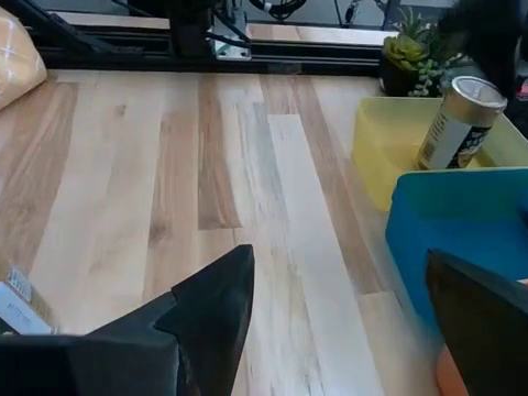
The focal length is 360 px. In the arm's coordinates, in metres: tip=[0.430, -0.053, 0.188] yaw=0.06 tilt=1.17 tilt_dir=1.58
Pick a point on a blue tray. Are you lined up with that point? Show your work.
Blue tray: at (481, 238)
Where the gripper would land if lowered vertically: below the picture
Offset right in the picture ~ 0.202 m
Offset up in the picture ~ 0.185 m
Picture right, in the arm's axes = (cos(yaw), sin(yaw)) = (cos(0.06), sin(0.06)) = (0.998, 0.060)
Picture up, in the arm's axes = (-sin(yaw), cos(yaw)) = (-0.060, 0.998)
Move = offset right * picture right + offset up * picture up = 0.202 * (0.998, 0.060) + 0.185 * (-0.060, 0.998) = (0.190, 0.197) m
Target = tip + move = (0.430, -0.053) + (0.190, 0.197) = (0.620, 0.144) m
Length of the move = sqrt(0.190**2 + 0.197**2) = 0.274 m
Lined up (within 0.02 m)? 0.274 >= 0.02, so no
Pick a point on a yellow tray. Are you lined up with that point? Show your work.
Yellow tray: at (394, 149)
Where the gripper would land if lowered vertically: below the picture
Offset right in the picture ~ 0.122 m
Offset up in the picture ~ 0.312 m
Picture right, in the arm's axes = (cos(yaw), sin(yaw)) = (cos(0.06), sin(0.06)) = (0.998, 0.060)
Picture up, in the arm's axes = (-sin(yaw), cos(yaw)) = (-0.060, 0.998)
Move = offset right * picture right + offset up * picture up = 0.122 * (0.998, 0.060) + 0.312 * (-0.060, 0.998) = (0.103, 0.319) m
Target = tip + move = (0.430, -0.053) + (0.103, 0.319) = (0.533, 0.266) m
Length of the move = sqrt(0.103**2 + 0.319**2) = 0.335 m
Lined up (within 0.02 m)? 0.335 >= 0.02, so no
